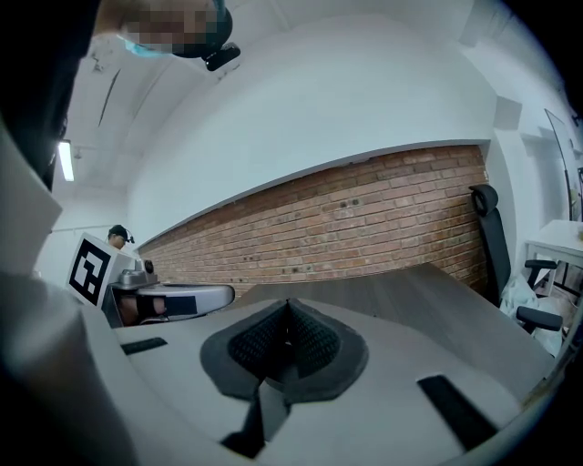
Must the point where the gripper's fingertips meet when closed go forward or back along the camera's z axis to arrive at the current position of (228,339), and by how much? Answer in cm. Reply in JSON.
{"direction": "back", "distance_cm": 5.9}

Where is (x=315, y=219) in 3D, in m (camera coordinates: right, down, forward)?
(0.150, -0.070, 0.825)

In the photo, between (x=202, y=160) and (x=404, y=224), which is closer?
(x=404, y=224)

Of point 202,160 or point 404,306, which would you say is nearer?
point 404,306

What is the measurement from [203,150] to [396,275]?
1.614 meters

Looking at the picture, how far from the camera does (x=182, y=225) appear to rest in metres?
1.326

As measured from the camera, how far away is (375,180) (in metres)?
0.678

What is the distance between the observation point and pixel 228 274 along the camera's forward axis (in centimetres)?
113.0

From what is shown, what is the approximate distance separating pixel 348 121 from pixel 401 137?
280 millimetres

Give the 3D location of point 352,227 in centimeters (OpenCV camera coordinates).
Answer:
(35.2, -2.4, 75.3)

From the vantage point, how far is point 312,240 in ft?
2.765

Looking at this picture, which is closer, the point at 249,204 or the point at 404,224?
the point at 404,224

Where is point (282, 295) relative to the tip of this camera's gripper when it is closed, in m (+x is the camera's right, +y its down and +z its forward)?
(-0.040, 0.321, 0.650)

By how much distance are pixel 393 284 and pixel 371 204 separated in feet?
1.442

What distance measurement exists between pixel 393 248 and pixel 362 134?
64.0 centimetres

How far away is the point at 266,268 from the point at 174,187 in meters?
1.253

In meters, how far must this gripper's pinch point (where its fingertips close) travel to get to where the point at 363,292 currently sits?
0.641

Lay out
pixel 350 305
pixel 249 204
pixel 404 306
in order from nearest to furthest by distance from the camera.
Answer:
1. pixel 404 306
2. pixel 350 305
3. pixel 249 204

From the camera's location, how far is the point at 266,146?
74.5cm

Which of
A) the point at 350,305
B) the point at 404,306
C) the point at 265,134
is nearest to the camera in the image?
the point at 404,306

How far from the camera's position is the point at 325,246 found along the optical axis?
2.682 feet

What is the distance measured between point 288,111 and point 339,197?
1.993 ft

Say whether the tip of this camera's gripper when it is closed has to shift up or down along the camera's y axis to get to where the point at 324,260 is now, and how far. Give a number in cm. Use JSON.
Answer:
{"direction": "down", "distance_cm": 13.0}

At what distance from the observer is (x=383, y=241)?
69.6 centimetres

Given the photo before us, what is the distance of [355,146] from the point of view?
58.0cm

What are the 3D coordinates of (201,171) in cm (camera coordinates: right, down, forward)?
(-72.5, -48.7, 95.3)

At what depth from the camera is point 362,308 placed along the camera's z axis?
480 millimetres
